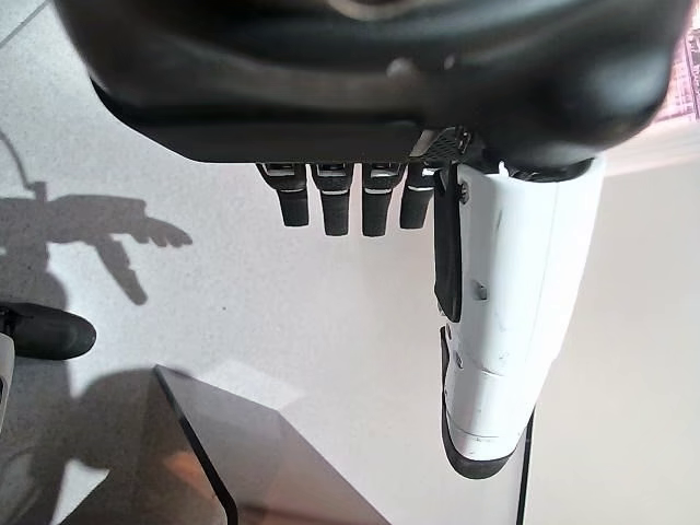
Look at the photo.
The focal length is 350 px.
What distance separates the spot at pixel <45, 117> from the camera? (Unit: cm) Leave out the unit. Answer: 46.9
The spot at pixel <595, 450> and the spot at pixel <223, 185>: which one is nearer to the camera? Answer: spot at pixel <223, 185>
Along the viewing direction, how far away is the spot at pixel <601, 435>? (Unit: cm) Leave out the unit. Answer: 135.1
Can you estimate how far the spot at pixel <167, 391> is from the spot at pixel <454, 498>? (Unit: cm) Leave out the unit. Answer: 102.2
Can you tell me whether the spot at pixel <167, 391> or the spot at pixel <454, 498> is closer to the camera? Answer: spot at pixel <167, 391>
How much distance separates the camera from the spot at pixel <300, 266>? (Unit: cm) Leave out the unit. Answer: 74.4
